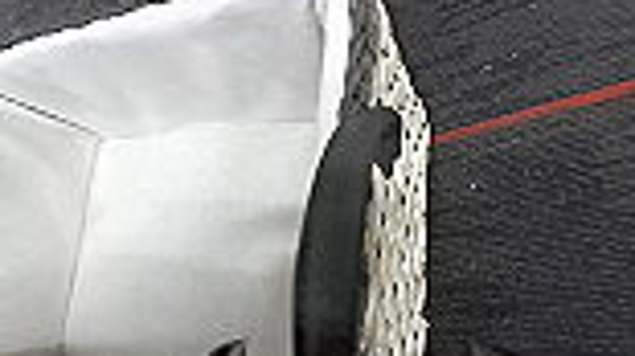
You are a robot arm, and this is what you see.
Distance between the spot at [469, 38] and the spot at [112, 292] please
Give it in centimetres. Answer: From the spot at [469, 38] to the spot at [112, 292] it is 41.0cm.
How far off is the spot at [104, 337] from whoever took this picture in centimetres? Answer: Along the camera's viewing axis, the spot at [104, 337] is 35.0cm out.
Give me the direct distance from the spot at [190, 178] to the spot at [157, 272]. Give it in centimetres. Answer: Measured in 3D, the distance from the spot at [190, 178] to the spot at [157, 272] is 9.8cm.
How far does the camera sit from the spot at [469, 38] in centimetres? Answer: The spot at [469, 38] lies at roughly 29.0cm from the camera.
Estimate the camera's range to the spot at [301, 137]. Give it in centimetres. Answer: The range from the camera to the spot at [301, 137] is 30.9cm.
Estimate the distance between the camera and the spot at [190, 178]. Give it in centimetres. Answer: From the viewpoint of this photo, the spot at [190, 178] is 35.2cm away.
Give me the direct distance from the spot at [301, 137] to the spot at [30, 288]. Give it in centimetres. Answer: The Euclidean distance from the spot at [301, 137] to the spot at [30, 288] measures 31.2cm.
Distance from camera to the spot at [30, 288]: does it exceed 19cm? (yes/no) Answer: Yes.
